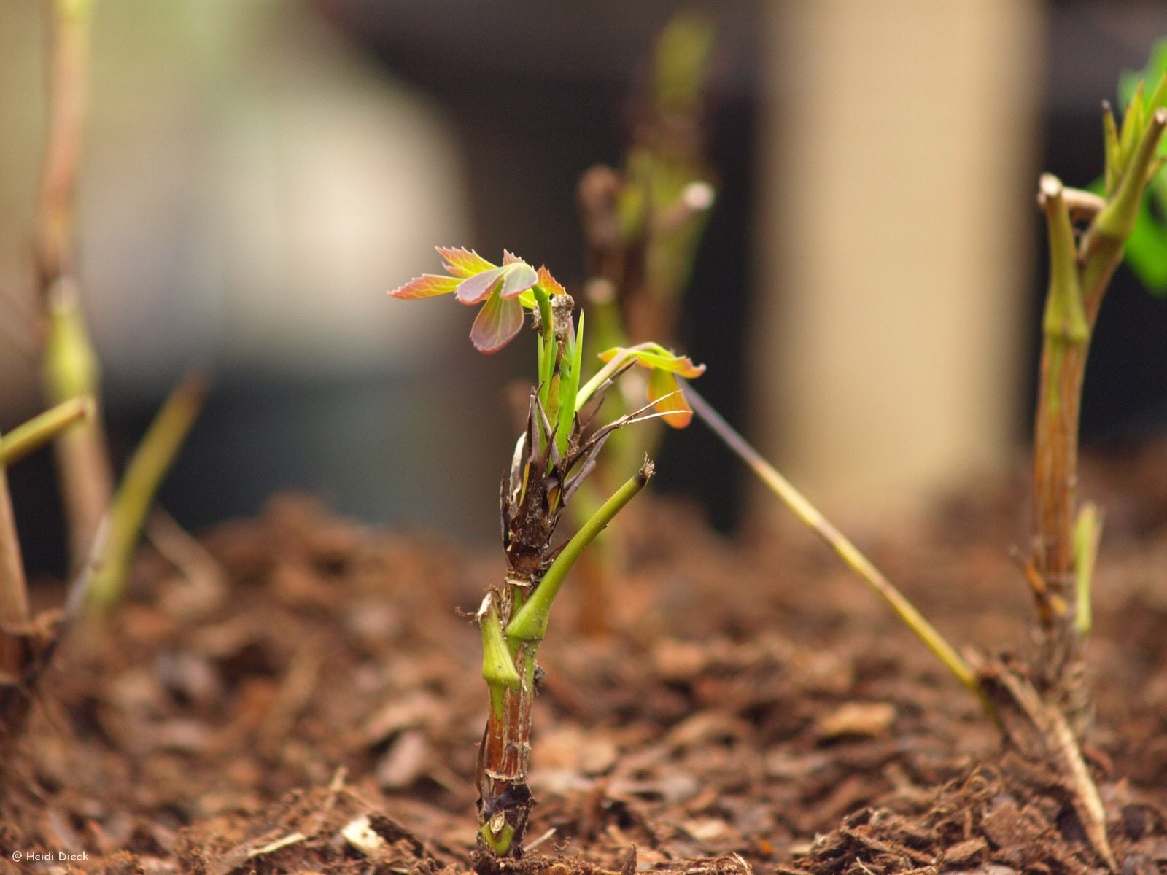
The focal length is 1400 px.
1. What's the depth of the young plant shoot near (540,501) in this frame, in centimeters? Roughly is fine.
It's 20 cm away.
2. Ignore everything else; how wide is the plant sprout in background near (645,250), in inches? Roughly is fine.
Maybe 1 in.
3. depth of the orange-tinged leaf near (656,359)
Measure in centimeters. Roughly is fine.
About 20 cm.
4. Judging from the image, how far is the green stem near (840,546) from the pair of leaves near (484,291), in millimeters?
Around 84 mm, point to point.
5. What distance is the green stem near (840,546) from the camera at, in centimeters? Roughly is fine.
It's roughly 23 cm from the lens.
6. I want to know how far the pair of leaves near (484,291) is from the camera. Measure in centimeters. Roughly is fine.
Estimated at 19 cm.
